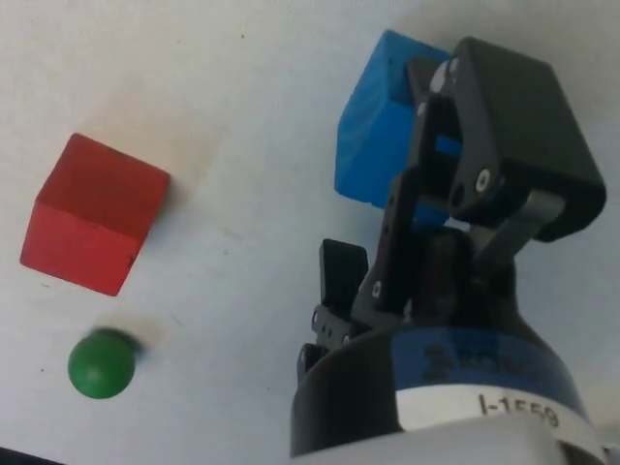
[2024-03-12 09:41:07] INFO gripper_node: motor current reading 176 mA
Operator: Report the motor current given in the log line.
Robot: 176 mA
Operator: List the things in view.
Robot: A red cube, a blue cube, a green ball and a black robot gripper are on or above a pale surface.
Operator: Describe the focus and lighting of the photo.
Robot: The photo is somewhat soft, with fairly even lighting and faint shadows.
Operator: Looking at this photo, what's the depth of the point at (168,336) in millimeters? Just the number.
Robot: 412
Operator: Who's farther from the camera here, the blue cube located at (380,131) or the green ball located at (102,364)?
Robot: green ball
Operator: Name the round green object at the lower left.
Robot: A green ball
